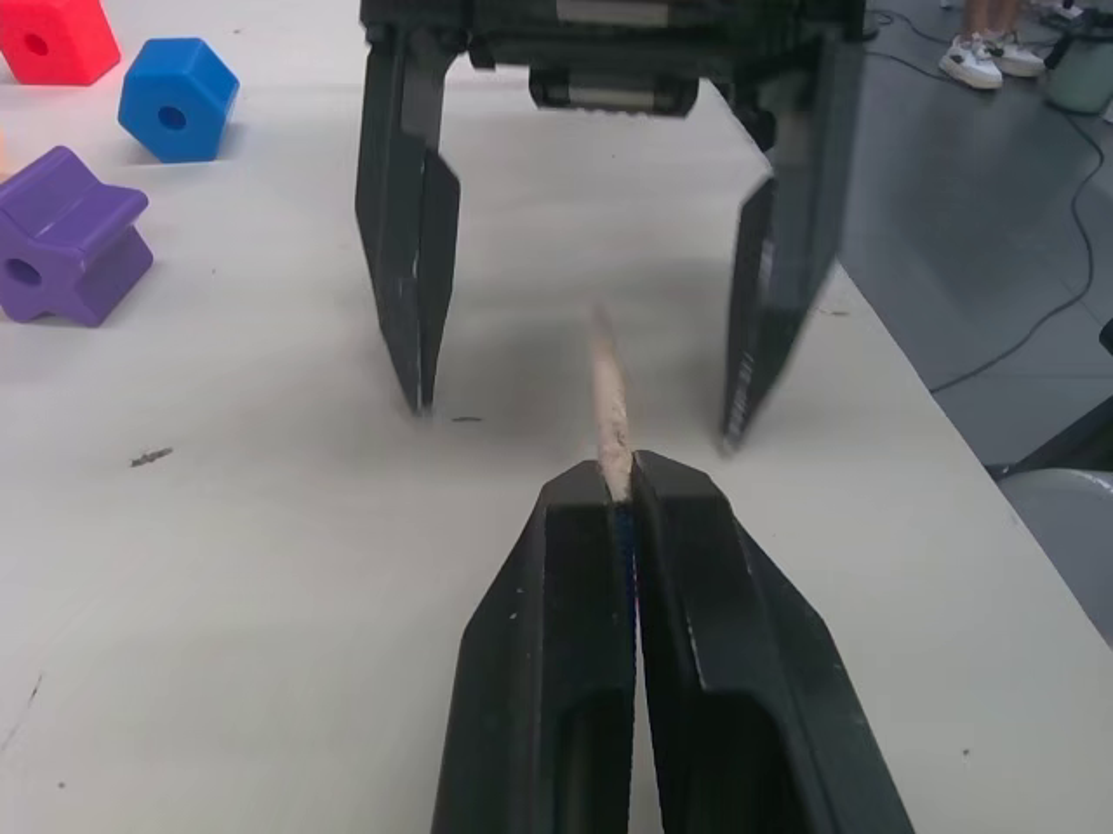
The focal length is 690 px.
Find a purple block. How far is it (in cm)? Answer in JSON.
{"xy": [75, 252], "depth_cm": 14.9}
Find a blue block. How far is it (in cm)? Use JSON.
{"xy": [179, 87], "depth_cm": 20.0}
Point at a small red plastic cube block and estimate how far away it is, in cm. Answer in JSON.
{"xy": [56, 42], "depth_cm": 25.0}
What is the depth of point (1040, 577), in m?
0.119
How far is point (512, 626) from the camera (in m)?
0.067
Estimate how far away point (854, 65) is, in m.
0.117
